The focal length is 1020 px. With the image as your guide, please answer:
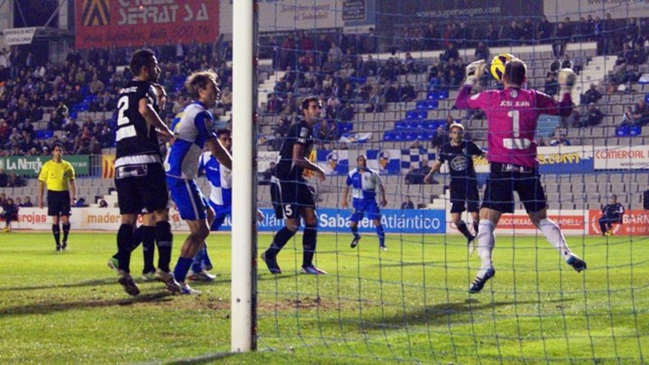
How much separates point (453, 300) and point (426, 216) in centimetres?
1971

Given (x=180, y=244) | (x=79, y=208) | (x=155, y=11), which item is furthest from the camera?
(x=155, y=11)

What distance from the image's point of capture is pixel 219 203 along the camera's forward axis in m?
13.2

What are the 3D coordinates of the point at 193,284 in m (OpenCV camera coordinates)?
(-1.40, 1.09, 10.87)

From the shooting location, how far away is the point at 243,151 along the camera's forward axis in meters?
6.34

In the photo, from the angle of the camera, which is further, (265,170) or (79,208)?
(79,208)

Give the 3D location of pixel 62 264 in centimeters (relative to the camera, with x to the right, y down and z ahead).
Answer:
(-377, 118, 1463)

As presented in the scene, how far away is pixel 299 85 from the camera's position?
959cm

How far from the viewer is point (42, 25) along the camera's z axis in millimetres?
47312

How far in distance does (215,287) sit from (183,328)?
3099 millimetres

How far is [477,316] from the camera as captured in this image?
318 inches

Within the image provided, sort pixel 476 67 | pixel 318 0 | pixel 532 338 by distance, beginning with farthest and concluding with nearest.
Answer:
pixel 318 0 > pixel 476 67 > pixel 532 338

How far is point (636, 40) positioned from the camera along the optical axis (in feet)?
50.5

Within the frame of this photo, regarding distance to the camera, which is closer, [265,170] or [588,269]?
[265,170]

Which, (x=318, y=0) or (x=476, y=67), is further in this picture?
(x=318, y=0)

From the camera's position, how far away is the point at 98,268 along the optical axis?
13.6 m

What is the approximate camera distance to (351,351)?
6312 mm

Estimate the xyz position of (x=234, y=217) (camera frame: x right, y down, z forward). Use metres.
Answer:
(-0.55, 0.21, 6.29)

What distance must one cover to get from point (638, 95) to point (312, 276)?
182 inches

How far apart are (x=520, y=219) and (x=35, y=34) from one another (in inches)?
1030

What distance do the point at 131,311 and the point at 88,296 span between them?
1.29m

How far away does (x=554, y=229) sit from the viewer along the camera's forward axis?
33.4ft

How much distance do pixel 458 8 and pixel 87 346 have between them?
112ft
